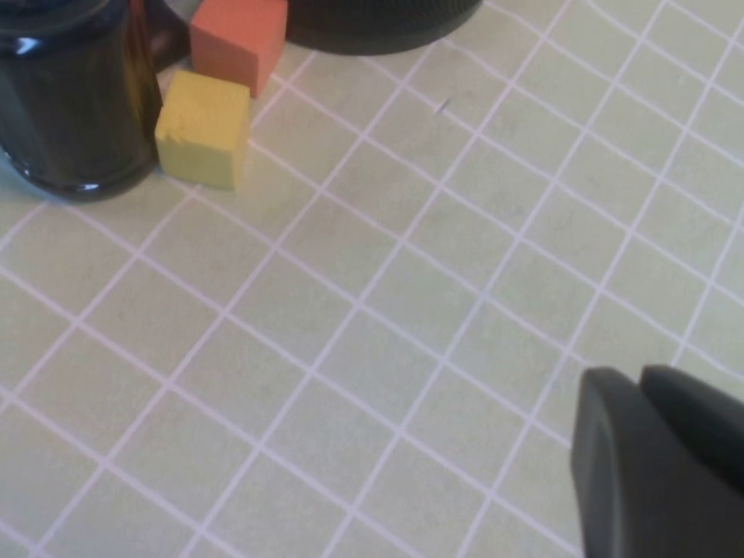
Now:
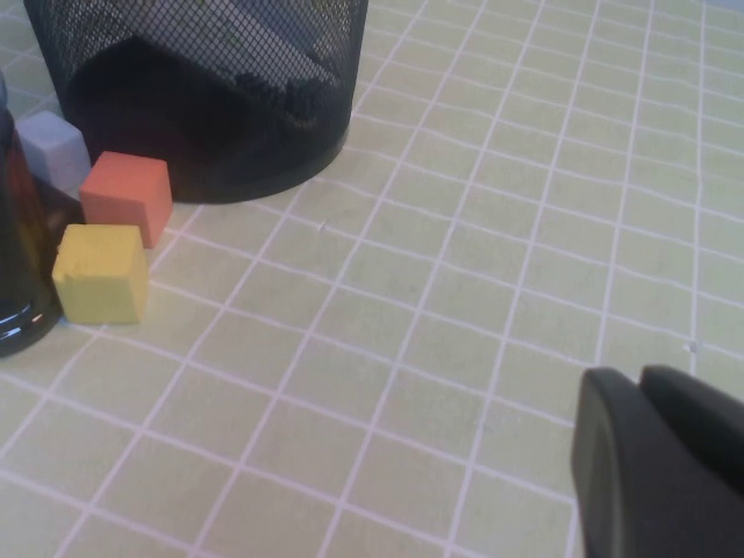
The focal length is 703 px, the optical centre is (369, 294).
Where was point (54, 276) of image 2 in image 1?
[156, 133]
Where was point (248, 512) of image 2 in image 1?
[313, 420]
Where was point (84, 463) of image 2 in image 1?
[166, 336]
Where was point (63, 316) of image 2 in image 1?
[158, 166]
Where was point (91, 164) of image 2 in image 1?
out of view
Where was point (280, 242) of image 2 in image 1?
[392, 119]
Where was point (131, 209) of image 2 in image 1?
[243, 59]
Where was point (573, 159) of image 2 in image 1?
[737, 76]
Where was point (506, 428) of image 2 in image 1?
[574, 389]
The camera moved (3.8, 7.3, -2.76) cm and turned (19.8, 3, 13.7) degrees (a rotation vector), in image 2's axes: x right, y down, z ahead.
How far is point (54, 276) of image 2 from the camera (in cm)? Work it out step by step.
Same point in image 1: (156, 133)
Lens distortion: small
Corrected for the turn = (156, 133) rotated by (-19.8, -3, -13.7) degrees = (113, 436)
Parallax in y = 436 − 276 = 160 px
Pixels from centre = 436 − 294 = 142 px
Depth = (focal length × move down − pixels from centre × move ahead) ÷ parallax = (703 × 7.3 − 142 × (-2.76)) ÷ 160 = (5131.9 − (-391.92)) ÷ 160 = 5523.82 ÷ 160 = 34.5 cm
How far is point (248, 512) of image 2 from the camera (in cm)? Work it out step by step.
Same point in image 1: (313, 420)
Lens distortion: small
Corrected for the turn = (313, 420) rotated by (-19.8, -3, -13.7) degrees = (333, 715)
Parallax in y = 715 − 512 = 203 px
Pixels from centre = 715 − 294 = 421 px
Depth = (focal length × move down − pixels from centre × move ahead) ÷ parallax = (703 × 7.3 − 421 × (-2.76)) ÷ 203 = (5131.9 − (-1161.96)) ÷ 203 = 6293.86 ÷ 203 = 31.0 cm
